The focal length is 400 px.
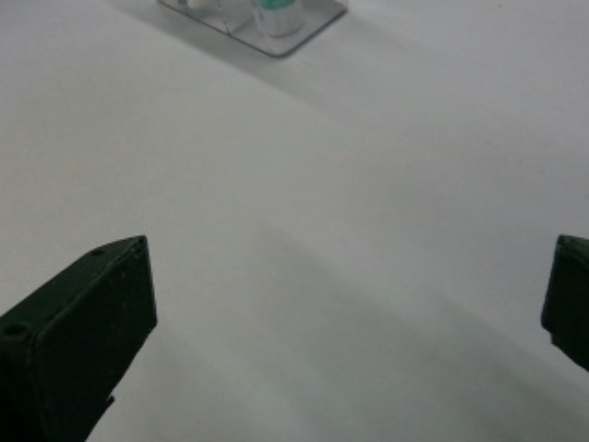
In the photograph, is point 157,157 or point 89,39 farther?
point 89,39

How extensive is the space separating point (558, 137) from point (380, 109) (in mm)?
74

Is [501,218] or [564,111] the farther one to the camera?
[564,111]

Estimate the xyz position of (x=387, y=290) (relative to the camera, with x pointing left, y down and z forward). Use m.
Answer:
(-0.032, 0.023, 0.135)

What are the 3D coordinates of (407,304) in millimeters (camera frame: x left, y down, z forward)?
(-37, 28, 131)

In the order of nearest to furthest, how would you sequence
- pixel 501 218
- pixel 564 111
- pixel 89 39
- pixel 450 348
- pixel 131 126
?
pixel 450 348 < pixel 501 218 < pixel 564 111 < pixel 131 126 < pixel 89 39

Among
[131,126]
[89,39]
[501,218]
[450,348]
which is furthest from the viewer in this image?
[89,39]

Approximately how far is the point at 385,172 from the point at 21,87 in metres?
0.223

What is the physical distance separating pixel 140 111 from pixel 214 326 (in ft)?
0.422

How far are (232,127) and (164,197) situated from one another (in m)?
0.046

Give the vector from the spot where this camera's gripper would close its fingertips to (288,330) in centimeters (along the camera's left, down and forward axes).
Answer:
(1.5, 3.0, 2.1)

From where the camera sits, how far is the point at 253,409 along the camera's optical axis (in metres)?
0.122

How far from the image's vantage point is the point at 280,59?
213 mm

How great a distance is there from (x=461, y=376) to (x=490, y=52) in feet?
0.505

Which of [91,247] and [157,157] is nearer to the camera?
[91,247]

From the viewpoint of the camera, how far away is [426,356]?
12.1cm

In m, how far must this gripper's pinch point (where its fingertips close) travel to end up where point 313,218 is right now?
0.045

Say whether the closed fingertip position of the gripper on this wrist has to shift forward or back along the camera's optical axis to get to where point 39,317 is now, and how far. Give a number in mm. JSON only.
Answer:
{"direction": "back", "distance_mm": 50}

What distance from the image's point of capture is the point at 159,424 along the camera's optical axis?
0.124 metres

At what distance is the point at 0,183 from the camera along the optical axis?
0.651 ft

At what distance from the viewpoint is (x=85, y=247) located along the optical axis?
0.167 m

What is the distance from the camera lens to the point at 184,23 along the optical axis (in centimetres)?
25.0

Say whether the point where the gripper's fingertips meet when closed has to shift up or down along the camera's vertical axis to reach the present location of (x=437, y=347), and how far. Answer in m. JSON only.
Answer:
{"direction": "down", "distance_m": 0.033}

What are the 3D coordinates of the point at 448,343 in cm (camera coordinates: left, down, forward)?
(-4.8, 3.8, 12.2)

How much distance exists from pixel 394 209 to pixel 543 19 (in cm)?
13.8

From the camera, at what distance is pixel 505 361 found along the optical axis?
0.116 m

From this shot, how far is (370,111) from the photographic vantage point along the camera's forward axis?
0.182m
